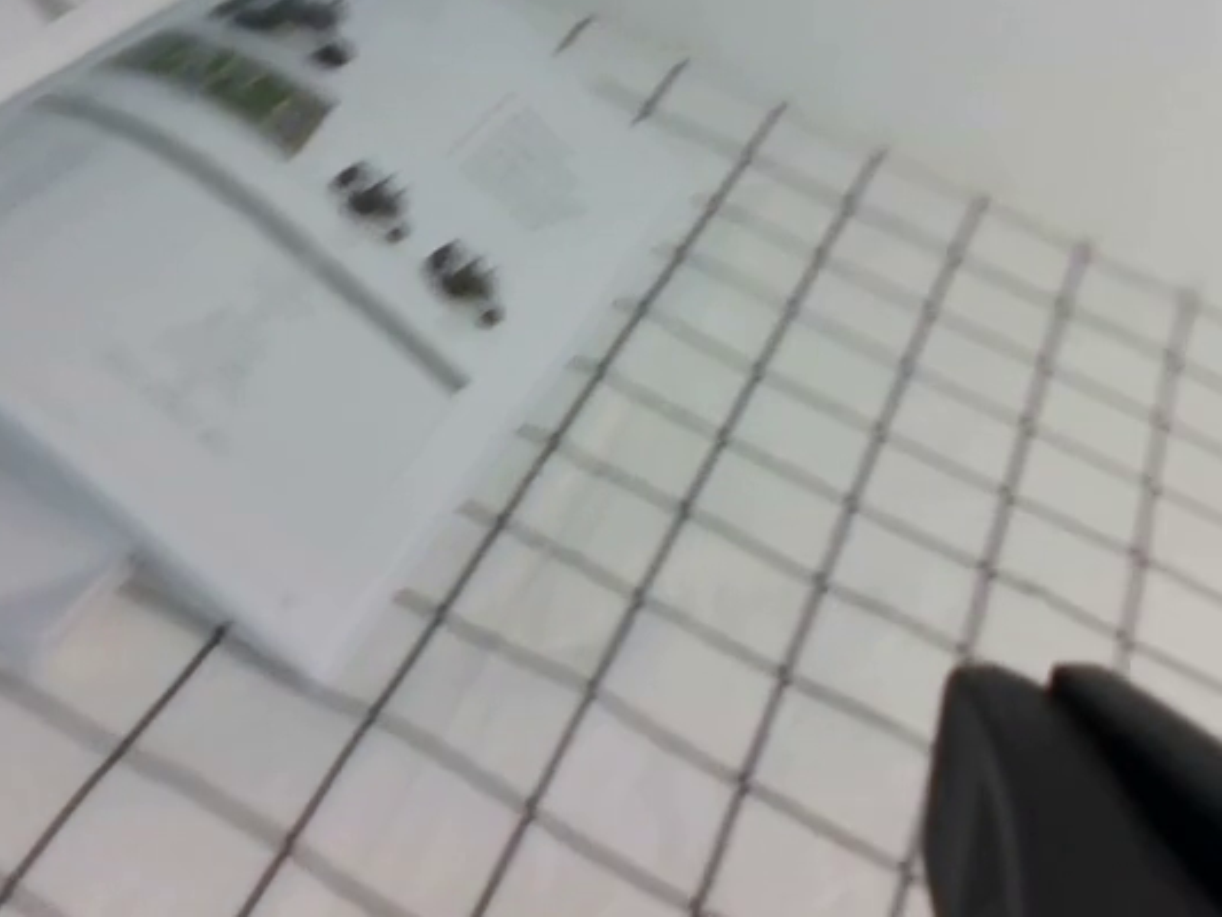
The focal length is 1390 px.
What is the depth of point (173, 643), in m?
0.372
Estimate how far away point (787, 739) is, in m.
0.405
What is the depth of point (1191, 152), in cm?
58.5
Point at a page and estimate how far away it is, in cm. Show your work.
Pixel: (251, 285)
Edges: (49, 86), (514, 418)
Span in pixels = sqrt((514 - 49)**2 + (418 - 86)**2) = 571 px
Actual span ~ 19.3 cm
Depth = focal length * actual span / span in pixels = 1390 * 19.3 / 571 = 47.0 cm
